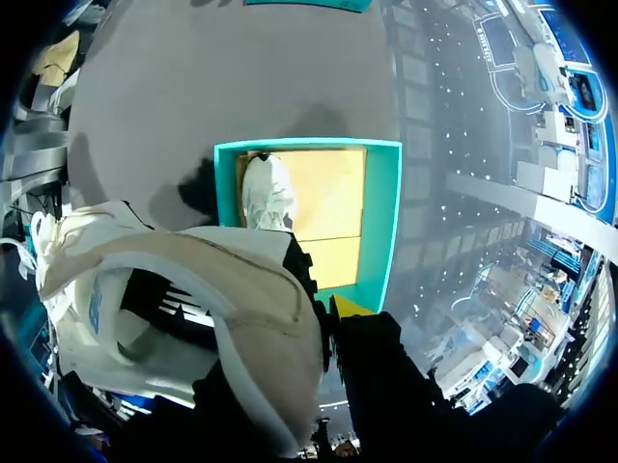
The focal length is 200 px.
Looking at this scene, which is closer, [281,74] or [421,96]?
[281,74]

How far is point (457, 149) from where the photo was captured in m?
0.49

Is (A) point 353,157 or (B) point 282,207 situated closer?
(B) point 282,207

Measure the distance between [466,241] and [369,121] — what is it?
22.90 inches

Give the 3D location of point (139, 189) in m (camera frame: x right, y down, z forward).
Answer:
(-0.413, -0.078, 0.352)

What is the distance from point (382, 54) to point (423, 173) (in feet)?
1.12

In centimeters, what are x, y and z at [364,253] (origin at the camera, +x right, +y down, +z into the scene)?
(12.3, 7.4, 48.1)

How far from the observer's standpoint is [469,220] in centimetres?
58.9

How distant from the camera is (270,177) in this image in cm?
34.7

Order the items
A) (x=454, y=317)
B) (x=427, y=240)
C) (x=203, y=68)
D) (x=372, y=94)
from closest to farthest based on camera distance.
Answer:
(x=203, y=68) < (x=372, y=94) < (x=427, y=240) < (x=454, y=317)

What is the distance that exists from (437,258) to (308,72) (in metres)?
0.67

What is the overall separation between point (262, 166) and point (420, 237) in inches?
19.01

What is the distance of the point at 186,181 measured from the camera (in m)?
0.38

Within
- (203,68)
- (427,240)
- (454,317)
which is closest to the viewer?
(203,68)

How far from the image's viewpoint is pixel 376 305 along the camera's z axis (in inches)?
16.60

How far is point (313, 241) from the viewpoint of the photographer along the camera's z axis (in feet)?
1.57

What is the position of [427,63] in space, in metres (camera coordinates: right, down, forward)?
(0.330, -0.463, 0.389)

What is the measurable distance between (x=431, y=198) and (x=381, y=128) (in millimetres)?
249

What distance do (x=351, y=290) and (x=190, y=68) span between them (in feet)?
2.24

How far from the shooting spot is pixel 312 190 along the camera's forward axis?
17.29 inches

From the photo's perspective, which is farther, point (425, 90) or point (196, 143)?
point (425, 90)

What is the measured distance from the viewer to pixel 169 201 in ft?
1.25

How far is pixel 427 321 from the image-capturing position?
2.363ft
